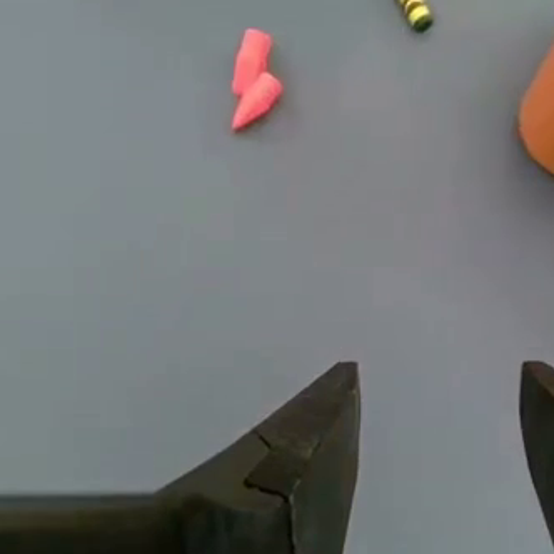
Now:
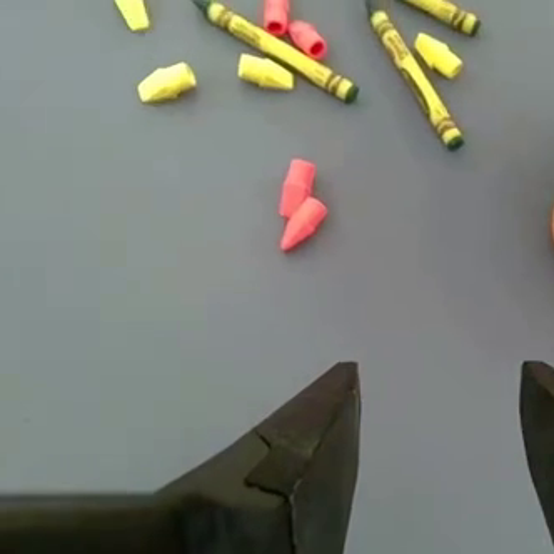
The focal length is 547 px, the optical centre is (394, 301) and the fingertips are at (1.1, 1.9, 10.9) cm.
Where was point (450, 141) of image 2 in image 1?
[417, 21]
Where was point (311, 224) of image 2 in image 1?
[265, 101]
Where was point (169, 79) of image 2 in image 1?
out of view
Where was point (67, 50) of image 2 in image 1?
out of view
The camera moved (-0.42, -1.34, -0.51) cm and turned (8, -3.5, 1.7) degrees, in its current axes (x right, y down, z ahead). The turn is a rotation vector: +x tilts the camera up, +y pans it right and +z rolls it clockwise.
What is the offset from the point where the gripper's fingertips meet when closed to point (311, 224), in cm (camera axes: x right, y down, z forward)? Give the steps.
Same point in image 1: (265, 101)
Lens distortion: small
With the camera's turn undone = (265, 101) rotated by (-8, 3.5, -1.7) degrees = (300, 189)
Shift in y = 189 − 224 = -35 px
Pixels from centre = 189 − 301 = -112 px
Depth = (focal length × move down − pixels from centre × move ahead) / shift = (547 × (-1.34) − (-112) × (-0.51)) / (-35) = (-732.98 − 57.12) / (-35) = -790.1 / (-35) = 22.6 cm
Right of the camera = (x − centre x) × depth / focal length = (311 − 394) × 22.6 / 547 = -3.4 cm
Down from the camera = (y − centre y) × depth / focal length = (224 − 301) × 22.6 / 547 = -3.2 cm
Offset = (right, down, depth) − fingertips = (-3.4, -3.2, 22.6) − (1.1, 1.9, 10.9) = (-4.5, -5.1, 11.7) cm
Between the fingers? no
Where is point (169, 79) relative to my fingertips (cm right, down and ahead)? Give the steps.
Same point in image 1: out of view, so can't triangulate
Depth by eye ≈ 23.9 cm
Right of the camera = (x − centre x) × depth / focal length = (169 − 394) × 23.9 / 547 = -9.8 cm
Down from the camera = (y − centre y) × depth / focal length = (79 − 301) × 23.9 / 547 = -9.7 cm
Offset = (right, down, depth) − fingertips = (-9.8, -9.7, 23.9) − (1.1, 1.9, 10.9) = (-10.9, -11.6, 13.0) cm
Between the fingers? no
